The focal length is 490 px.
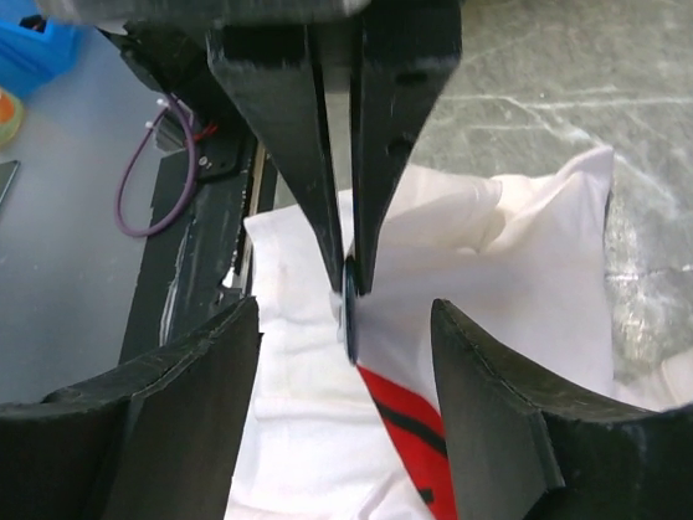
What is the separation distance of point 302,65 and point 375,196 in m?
0.06

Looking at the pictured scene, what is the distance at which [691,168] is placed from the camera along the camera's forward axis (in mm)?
304

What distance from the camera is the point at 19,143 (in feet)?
2.44

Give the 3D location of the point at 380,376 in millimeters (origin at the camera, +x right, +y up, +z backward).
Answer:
(14, -49, -204)

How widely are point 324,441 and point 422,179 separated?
0.20 meters

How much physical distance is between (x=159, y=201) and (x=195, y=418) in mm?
473

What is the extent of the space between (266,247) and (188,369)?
345 mm

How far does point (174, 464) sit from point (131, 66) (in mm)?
458

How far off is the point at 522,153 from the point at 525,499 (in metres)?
0.34

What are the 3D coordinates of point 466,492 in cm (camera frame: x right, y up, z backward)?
(2.5, -4.8, -10.2)

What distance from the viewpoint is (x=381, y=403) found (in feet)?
0.67

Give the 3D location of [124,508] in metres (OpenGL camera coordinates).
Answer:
(-0.031, -0.035, -0.070)

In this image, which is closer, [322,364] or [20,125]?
[322,364]

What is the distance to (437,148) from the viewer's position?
0.40 m

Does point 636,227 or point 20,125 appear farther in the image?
point 20,125

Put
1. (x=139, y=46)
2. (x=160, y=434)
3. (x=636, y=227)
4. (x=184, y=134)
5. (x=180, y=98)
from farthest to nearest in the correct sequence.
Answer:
1. (x=184, y=134)
2. (x=180, y=98)
3. (x=139, y=46)
4. (x=636, y=227)
5. (x=160, y=434)

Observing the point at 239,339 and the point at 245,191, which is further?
the point at 245,191

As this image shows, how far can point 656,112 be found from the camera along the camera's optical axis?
1.078 feet

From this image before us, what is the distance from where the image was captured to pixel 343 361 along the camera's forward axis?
359 mm

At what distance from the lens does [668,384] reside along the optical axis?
0.25 metres

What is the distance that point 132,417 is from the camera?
70 mm

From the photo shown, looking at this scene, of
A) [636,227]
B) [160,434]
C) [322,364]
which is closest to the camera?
[160,434]

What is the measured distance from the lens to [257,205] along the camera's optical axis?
1.534ft
